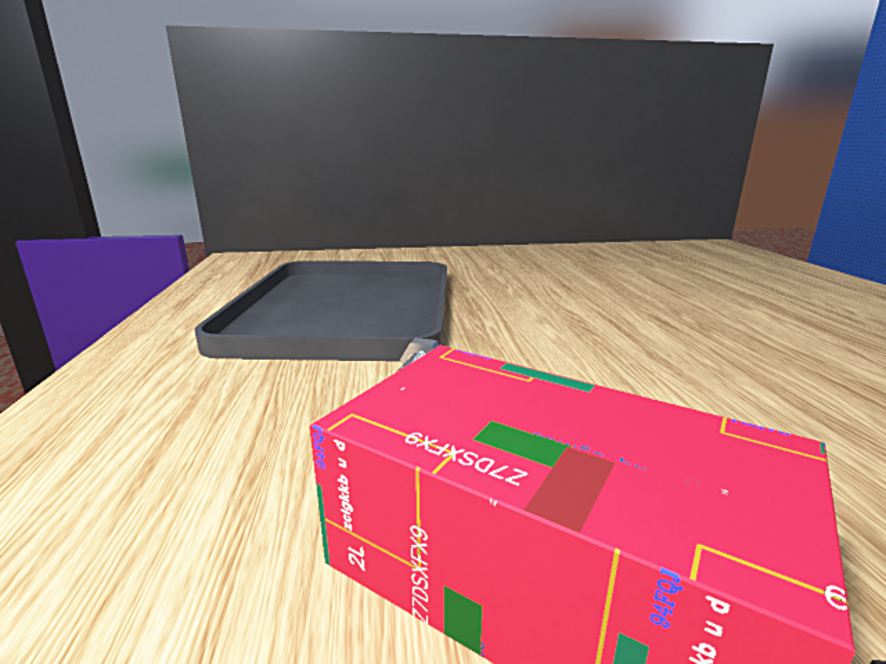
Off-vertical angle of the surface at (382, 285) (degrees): 90
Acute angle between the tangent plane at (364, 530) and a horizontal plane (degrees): 90
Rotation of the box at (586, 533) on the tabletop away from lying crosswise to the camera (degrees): 32
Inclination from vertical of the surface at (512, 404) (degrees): 90
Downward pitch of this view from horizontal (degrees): 22
